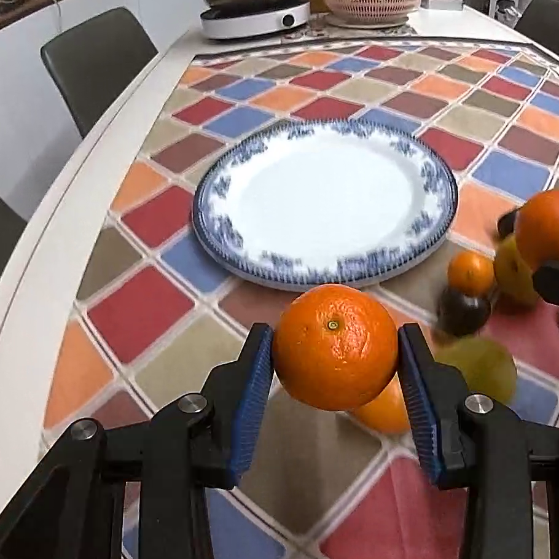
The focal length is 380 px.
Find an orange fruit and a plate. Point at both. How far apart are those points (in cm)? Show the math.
Orange fruit: at (333, 347), depth ≈ 9.8 cm
Plate: at (303, 206), depth ≈ 30.4 cm
Difference across the image ≈ 6.0 cm
Depth difference = 30.4 − 9.8 = 20.6 cm
Straight-line distance = √(difference across the image² + depth difference²) = √(6.0² + 20.6²) = 21.5 cm
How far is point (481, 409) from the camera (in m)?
0.072
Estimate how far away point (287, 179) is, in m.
0.331
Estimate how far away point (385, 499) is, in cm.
15.3
